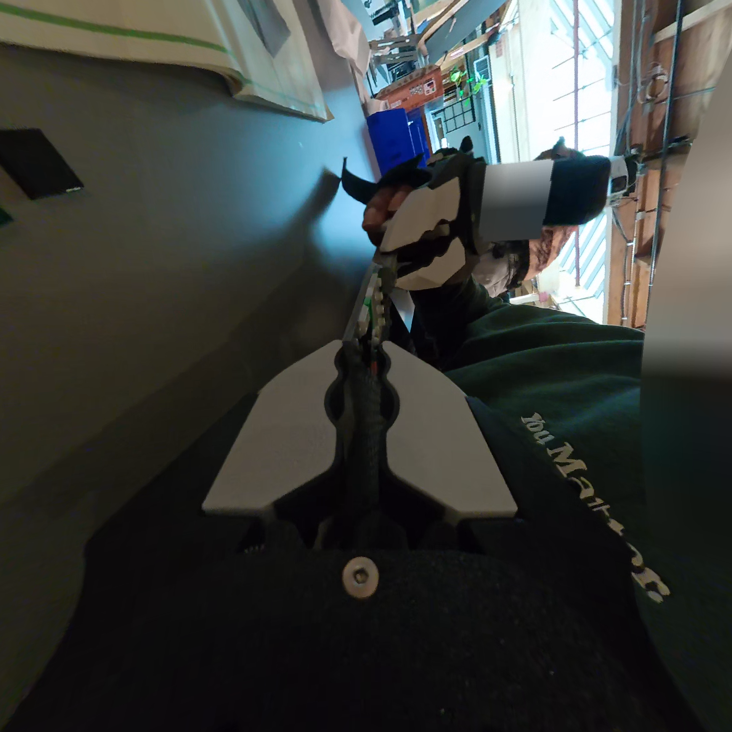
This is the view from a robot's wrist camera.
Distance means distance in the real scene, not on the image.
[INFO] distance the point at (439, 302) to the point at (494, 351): 3.8 inches.
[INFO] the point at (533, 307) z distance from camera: 17.1 inches.
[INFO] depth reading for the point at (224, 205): 6.3 inches.
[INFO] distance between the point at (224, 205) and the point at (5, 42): 3.1 inches.
